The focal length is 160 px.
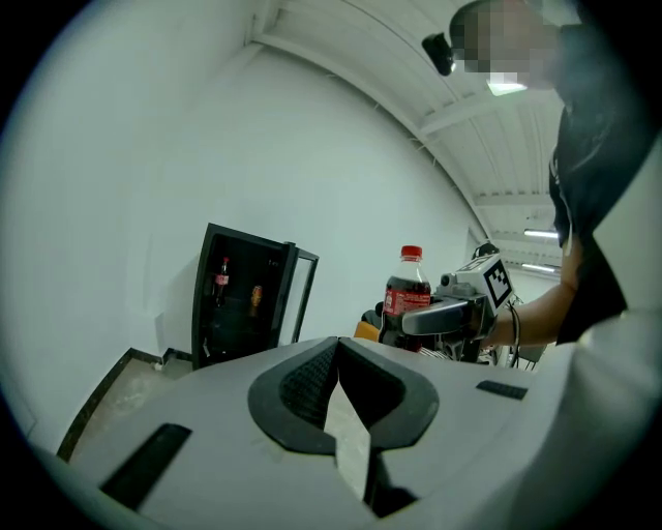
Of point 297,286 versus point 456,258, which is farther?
point 456,258

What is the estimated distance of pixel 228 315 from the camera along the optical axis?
792mm

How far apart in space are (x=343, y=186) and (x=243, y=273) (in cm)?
97.8

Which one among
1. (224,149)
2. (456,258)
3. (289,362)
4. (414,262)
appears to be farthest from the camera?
(456,258)

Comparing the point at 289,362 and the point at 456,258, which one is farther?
the point at 456,258

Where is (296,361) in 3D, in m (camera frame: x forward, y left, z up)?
(0.074, 0.019, -0.052)

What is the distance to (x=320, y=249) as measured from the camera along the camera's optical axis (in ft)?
3.872

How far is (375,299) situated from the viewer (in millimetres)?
1519

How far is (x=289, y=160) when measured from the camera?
0.974m

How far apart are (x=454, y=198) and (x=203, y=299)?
313.8cm

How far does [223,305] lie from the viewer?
2.506 ft

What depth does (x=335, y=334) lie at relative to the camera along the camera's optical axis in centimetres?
136.9

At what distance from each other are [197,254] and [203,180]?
0.464 metres

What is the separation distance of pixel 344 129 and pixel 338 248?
1.054 metres

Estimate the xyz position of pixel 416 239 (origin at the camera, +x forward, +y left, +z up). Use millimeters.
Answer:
(1664, -969, 283)

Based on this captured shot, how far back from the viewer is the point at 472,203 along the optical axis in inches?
81.06

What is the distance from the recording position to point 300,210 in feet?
3.512

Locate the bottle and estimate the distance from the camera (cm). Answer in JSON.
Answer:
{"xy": [407, 300], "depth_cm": 18.3}
